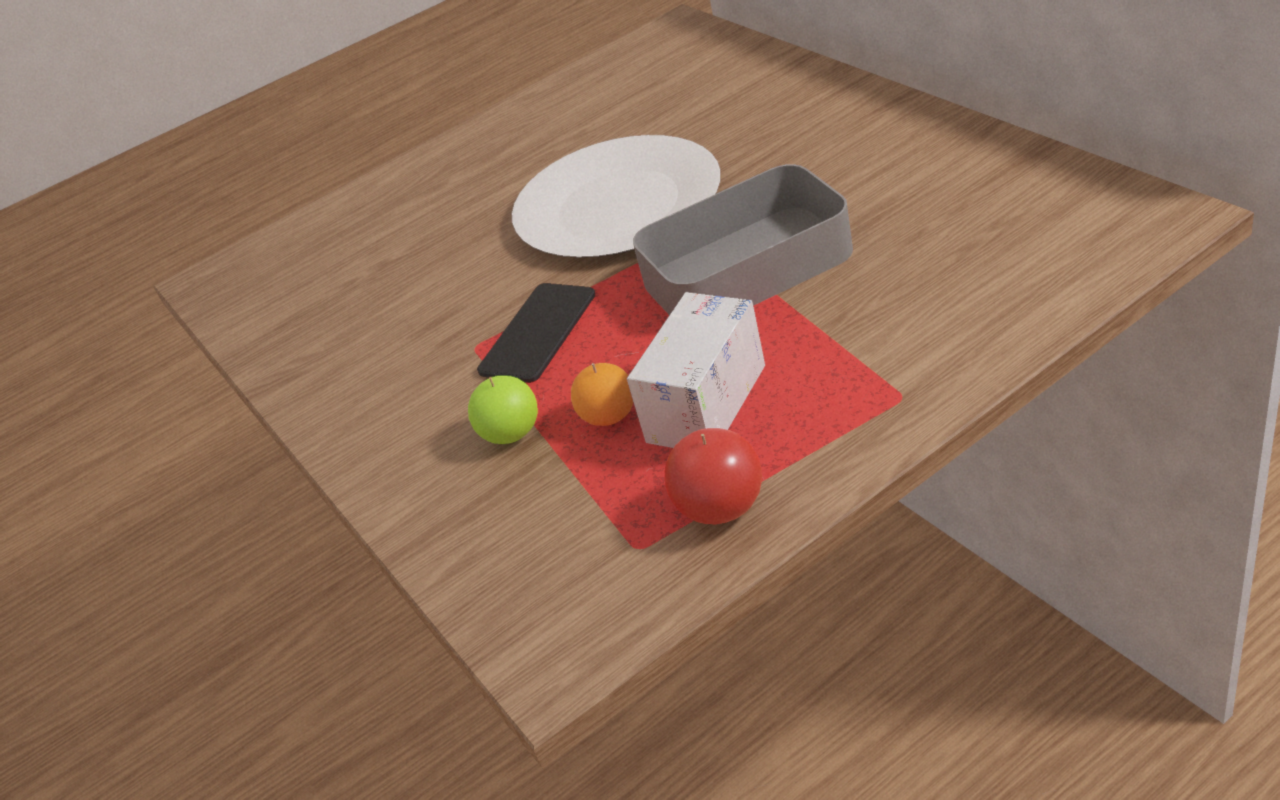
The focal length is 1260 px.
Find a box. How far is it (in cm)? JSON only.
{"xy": [697, 368], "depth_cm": 110.3}
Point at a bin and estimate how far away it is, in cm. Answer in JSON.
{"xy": [743, 234], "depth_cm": 137.9}
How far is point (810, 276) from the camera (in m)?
1.297
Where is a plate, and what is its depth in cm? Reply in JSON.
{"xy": [612, 193], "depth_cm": 150.1}
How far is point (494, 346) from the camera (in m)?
1.317
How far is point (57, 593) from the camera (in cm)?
259.5
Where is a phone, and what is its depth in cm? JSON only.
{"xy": [537, 332], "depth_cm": 131.9}
